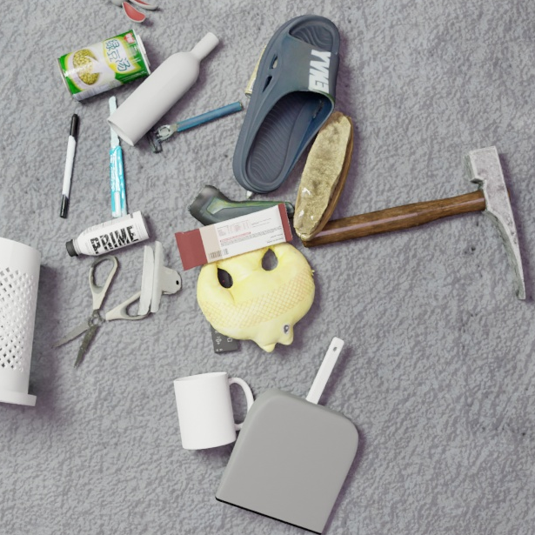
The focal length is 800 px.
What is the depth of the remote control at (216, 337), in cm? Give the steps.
Edges: (219, 271), (233, 351)
True size across the line of sight ≈ 11.5 cm
Size in pixels = √((233 - 219)² + (351 - 271)²) = 81 px
Depth = focal length × true size / size in pixels = 800 × 11.5 / 81 = 113.6 cm
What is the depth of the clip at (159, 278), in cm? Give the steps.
Edges: (158, 240), (151, 313)
True size across the line of sight ≈ 10.2 cm
Size in pixels = √((158 - 151)² + (313 - 240)²) = 73 px
Depth = focal length × true size / size in pixels = 800 × 10.2 / 73 = 111.8 cm
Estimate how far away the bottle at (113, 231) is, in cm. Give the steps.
Edges: (66, 250), (146, 224)
True size across the line of sight ≈ 11.8 cm
Size in pixels = √((146 - 66)² + (250 - 224)²) = 84 px
Depth = focal length × true size / size in pixels = 800 × 11.8 / 84 = 112.4 cm
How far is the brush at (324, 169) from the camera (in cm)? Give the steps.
Edges: (343, 113), (301, 240)
True size across the line of sight ≈ 18.8 cm
Size in pixels = √((343 - 301)² + (240 - 113)²) = 134 px
Depth = focal length × true size / size in pixels = 800 × 18.8 / 134 = 112.2 cm
